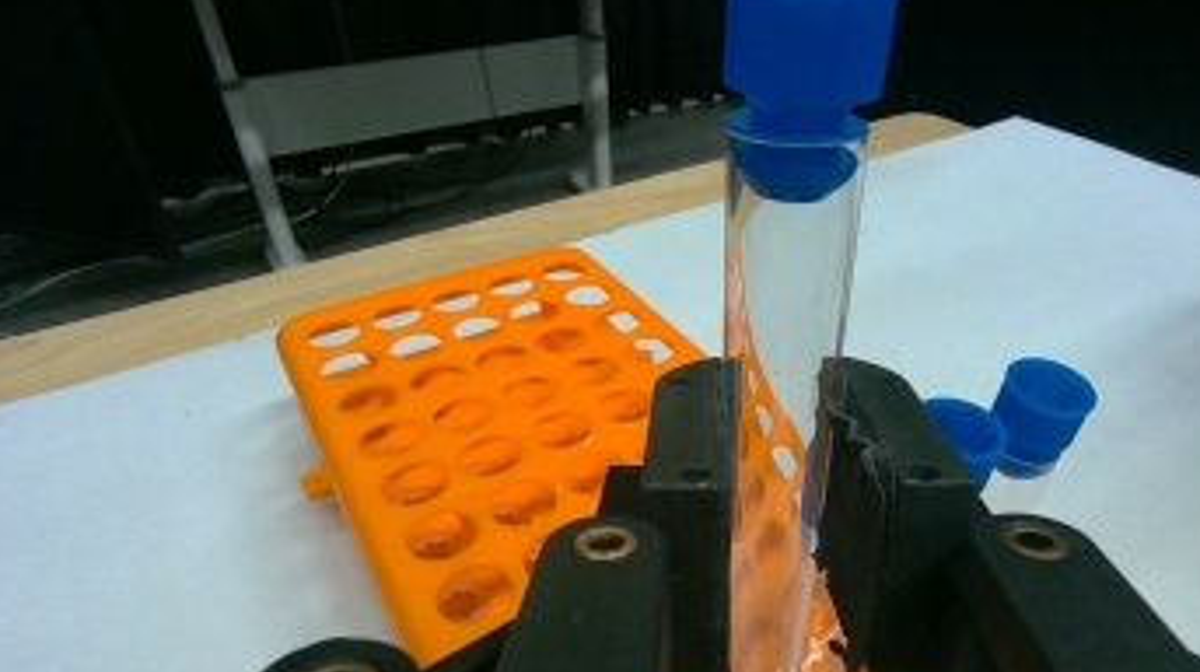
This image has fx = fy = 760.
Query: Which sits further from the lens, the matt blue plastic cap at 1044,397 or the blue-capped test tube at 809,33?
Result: My answer is the matt blue plastic cap.
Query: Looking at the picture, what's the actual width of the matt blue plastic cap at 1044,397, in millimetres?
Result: Somewhere near 14 mm.
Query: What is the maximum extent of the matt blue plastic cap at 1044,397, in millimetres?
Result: Maybe 20 mm.
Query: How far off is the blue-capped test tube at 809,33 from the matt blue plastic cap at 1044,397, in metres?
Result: Just about 0.10 m.
